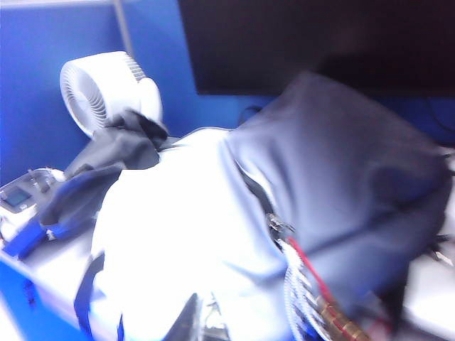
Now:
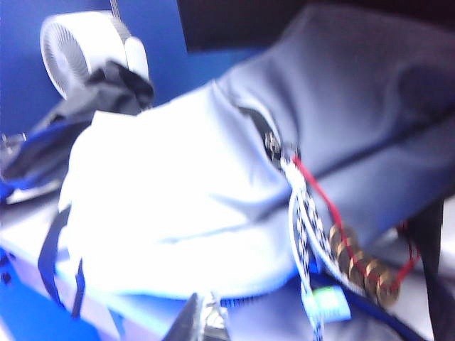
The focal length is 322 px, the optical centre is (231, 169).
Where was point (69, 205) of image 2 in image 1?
[102, 252]
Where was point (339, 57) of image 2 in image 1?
[328, 144]
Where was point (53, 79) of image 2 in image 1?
[73, 114]
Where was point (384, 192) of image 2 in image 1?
[360, 268]
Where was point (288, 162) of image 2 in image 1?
[286, 241]
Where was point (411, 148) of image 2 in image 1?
[382, 232]
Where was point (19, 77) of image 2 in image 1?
[42, 113]
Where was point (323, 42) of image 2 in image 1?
[315, 125]
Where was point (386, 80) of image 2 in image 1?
[363, 175]
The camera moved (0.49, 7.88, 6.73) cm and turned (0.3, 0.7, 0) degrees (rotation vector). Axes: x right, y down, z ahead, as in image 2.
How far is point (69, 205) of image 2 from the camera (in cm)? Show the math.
Match in image 1: (102, 252)
Lens distortion: small
Without the rotation = (102, 252) rotated by (-0.3, -0.7, 0) degrees = (97, 254)
Parallax in y = 254 - 205 = 49 px
Pixels from centre = 254 - 169 = 85 px
Depth = (focal length * move down - pixels from centre * move ahead) / parallax = (322 * 7.88 - 85 * 6.73) / 49 = (2537.36 - 572.05) / 49 = 1965.31 / 49 = 40.1 cm
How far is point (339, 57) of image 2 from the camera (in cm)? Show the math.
Match in image 1: (328, 144)
Lens distortion: small
Without the rotation = (328, 144) rotated by (-0.3, -0.7, 0) degrees = (324, 146)
Parallax in y = 146 - 57 = 89 px
Pixels from centre = 146 - 169 = -23 px
Depth = (focal length * move down - pixels from centre * move ahead) / parallax = (322 * 7.88 - (-23) * 6.73) / 89 = (2537.36 - (-154.79)) / 89 = 2692.15 / 89 = 30.2 cm
